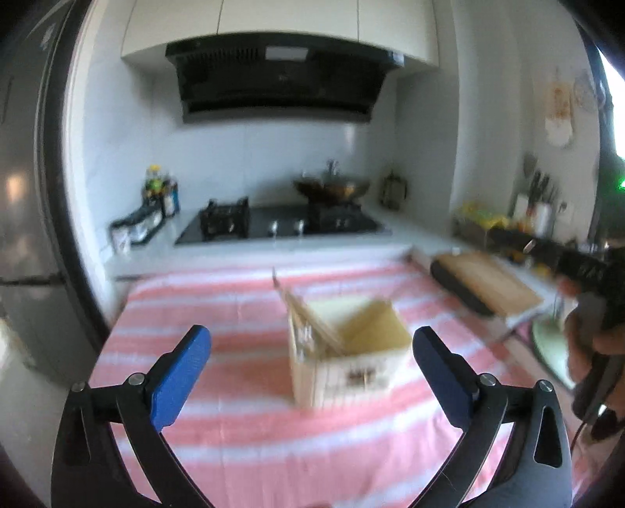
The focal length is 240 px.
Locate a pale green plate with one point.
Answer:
[555,348]

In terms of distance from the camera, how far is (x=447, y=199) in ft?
2.79

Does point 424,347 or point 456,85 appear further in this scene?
point 456,85

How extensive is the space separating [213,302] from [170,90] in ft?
3.50

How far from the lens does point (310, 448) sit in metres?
0.26

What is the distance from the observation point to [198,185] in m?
1.07

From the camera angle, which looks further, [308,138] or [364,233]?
[308,138]

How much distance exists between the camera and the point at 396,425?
0.927 feet

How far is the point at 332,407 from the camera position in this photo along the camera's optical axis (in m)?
0.31

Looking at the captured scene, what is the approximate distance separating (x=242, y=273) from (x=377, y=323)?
0.39 metres

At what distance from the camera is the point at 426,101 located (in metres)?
0.83

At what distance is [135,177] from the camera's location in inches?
30.71

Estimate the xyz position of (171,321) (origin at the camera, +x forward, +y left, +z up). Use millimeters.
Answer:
(462, 309, -141)

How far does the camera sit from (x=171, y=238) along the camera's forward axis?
74.5cm

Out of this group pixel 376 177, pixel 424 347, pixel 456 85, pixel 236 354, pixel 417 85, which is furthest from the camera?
pixel 376 177

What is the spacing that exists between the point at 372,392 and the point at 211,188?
111.7 centimetres

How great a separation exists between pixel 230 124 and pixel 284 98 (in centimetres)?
29.6

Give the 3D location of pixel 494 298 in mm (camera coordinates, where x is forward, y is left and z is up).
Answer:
(444, -437, -95)
